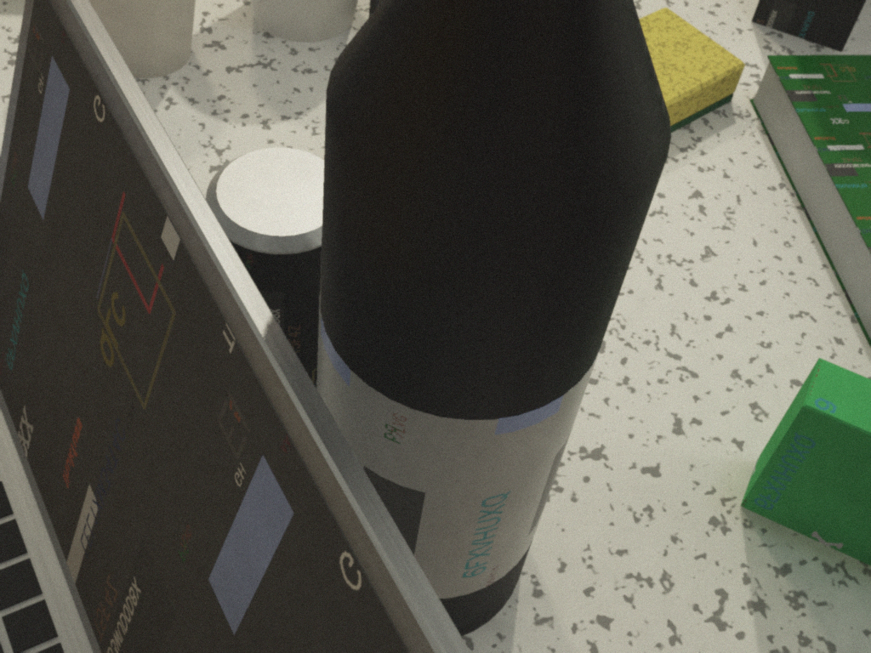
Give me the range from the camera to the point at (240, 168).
It's about 396 millimeters away.

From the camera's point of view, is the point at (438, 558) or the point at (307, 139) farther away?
Looks like the point at (307, 139).

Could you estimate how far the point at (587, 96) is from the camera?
It's 243 millimeters away.

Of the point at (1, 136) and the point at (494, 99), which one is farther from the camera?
It's the point at (1, 136).

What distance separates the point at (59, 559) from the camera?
423 millimeters.

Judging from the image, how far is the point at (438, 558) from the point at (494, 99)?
Best guess: 187 millimeters.

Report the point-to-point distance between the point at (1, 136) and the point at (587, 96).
Just about 435 millimeters.

